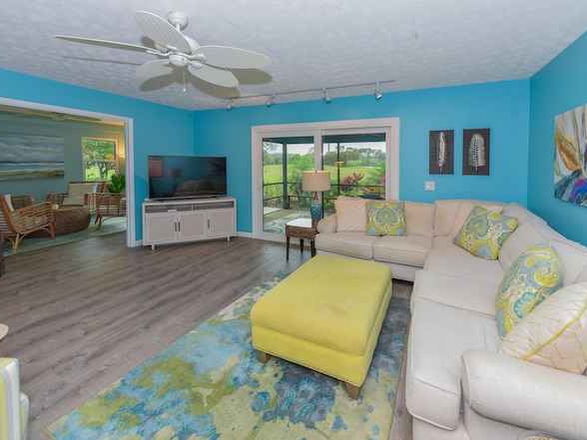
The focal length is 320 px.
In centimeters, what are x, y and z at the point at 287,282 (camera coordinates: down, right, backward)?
(48, -5, -242)

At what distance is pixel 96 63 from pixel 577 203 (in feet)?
15.9

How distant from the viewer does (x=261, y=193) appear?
5.91 m

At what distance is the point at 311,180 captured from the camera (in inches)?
176

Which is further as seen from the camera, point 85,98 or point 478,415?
point 85,98

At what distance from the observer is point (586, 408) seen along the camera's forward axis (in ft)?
3.41

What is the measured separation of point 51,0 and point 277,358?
9.68 feet

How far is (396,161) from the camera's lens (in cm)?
470

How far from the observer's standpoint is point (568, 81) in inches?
113

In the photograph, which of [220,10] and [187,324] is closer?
[220,10]

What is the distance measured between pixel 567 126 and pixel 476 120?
1.47 meters

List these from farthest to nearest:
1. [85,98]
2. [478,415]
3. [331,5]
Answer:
[85,98], [331,5], [478,415]

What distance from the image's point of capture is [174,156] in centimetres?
554

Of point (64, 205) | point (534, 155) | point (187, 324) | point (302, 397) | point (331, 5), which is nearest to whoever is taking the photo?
point (302, 397)

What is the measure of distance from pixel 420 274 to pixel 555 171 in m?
1.88

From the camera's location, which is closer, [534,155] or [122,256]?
[534,155]

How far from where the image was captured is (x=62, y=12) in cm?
238

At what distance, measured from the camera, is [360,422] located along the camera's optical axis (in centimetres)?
167

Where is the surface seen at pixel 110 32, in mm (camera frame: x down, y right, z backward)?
(-1596, -1558, -2711)

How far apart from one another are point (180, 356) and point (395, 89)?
4197 mm

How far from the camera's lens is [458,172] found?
14.3 feet

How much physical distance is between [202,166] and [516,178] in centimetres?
485

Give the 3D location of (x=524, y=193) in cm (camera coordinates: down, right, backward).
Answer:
(-35, 297, -406)
